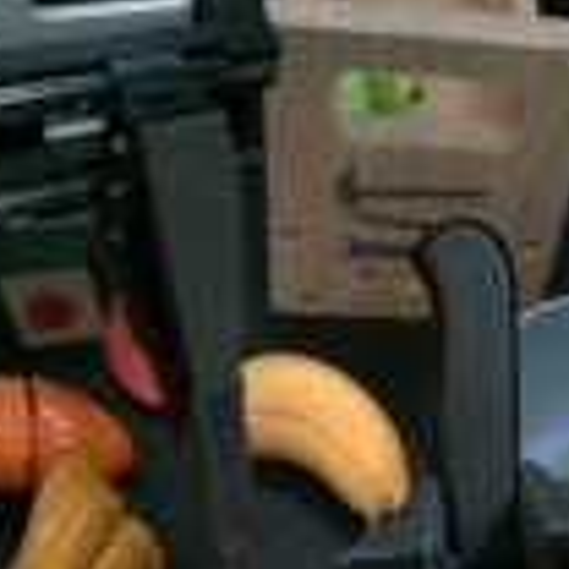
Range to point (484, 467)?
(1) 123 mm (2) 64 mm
1
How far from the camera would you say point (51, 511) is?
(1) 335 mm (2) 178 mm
1
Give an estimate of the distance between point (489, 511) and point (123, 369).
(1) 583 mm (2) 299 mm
2
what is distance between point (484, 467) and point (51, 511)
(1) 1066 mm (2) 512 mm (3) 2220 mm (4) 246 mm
4
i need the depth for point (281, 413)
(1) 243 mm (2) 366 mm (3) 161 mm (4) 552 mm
2
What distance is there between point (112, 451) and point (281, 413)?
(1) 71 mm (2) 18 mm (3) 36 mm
1
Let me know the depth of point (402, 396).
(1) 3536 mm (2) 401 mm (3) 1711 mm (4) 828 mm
2
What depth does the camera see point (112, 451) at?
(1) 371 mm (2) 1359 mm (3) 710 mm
1
